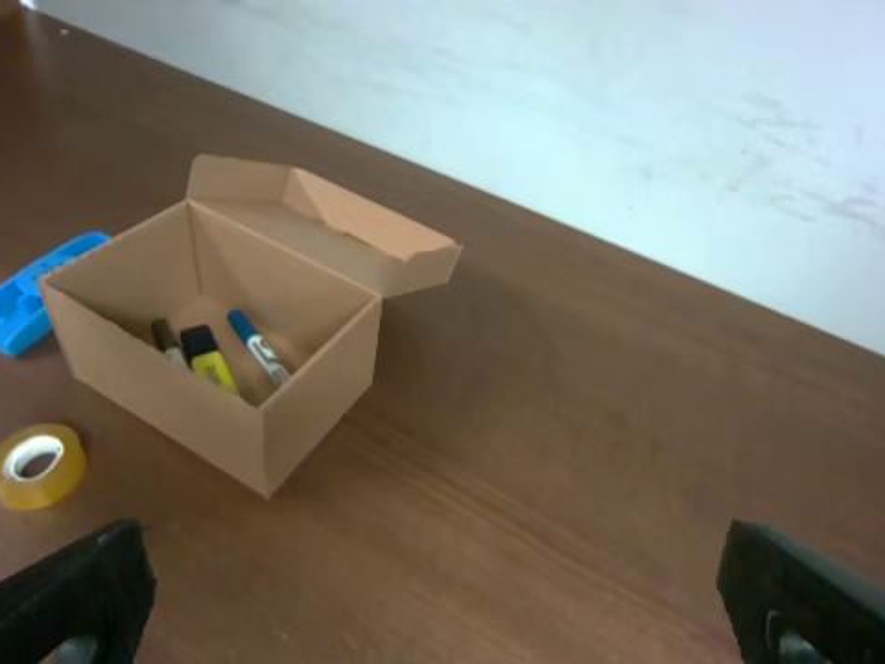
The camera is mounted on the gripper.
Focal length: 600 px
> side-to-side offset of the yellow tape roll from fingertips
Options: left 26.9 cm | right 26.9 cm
left 26.9 cm
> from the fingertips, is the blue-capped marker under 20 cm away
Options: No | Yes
No
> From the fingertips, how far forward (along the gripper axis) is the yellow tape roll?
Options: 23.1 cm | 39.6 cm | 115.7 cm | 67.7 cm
23.1 cm
